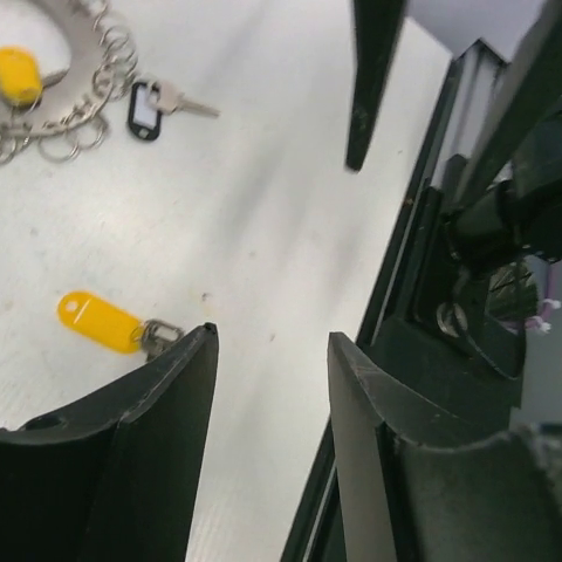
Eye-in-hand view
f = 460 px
Which side, right or left, should the arm veer to deliberately nudge the yellow key at 19,76?
Options: left | right
left
Which direction, right or left, would you tug the yellow key at 19,76 to get it nearer the middle of the image?
Options: left | right
right
With x increasing rightward, is the step dx from the yellow-tagged key at 86,313 to the image centre positive?
Options: yes | no
yes
